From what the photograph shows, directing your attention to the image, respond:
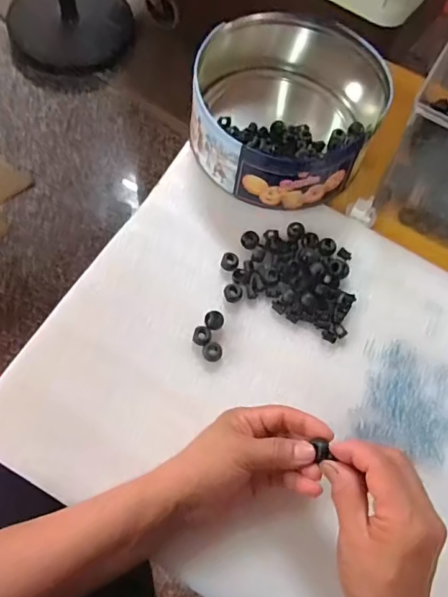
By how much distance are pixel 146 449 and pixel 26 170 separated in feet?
3.062

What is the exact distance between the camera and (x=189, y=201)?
48.9cm

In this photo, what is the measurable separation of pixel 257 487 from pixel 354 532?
0.092 meters

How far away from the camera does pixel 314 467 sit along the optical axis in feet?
1.121

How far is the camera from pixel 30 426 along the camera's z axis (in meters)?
0.383

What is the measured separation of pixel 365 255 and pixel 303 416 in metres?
0.199

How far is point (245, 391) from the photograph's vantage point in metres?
0.423

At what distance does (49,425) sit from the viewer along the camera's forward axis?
389 millimetres

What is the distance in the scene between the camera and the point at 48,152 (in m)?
1.158

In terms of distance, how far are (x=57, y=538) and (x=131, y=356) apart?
0.160 m

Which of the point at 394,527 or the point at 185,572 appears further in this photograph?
the point at 185,572

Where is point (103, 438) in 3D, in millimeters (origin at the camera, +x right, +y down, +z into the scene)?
(-105, 122, 399)

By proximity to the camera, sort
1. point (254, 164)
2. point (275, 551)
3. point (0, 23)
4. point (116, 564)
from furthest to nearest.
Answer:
point (0, 23)
point (254, 164)
point (275, 551)
point (116, 564)

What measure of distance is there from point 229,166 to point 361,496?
31.5 cm

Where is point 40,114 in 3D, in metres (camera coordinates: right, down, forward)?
(-0.449, -0.444, 1.196)

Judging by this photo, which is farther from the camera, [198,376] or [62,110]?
[62,110]

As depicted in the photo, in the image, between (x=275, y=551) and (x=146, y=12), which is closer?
(x=275, y=551)

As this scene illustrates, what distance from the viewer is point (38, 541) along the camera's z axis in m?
0.318

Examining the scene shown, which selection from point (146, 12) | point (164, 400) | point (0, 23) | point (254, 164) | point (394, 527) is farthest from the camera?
point (0, 23)

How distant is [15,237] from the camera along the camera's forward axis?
105.2 centimetres

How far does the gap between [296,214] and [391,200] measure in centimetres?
11.2

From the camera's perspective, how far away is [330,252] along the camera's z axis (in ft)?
1.565

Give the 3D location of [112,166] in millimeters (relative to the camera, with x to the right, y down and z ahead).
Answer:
(-265, -307, 1150)
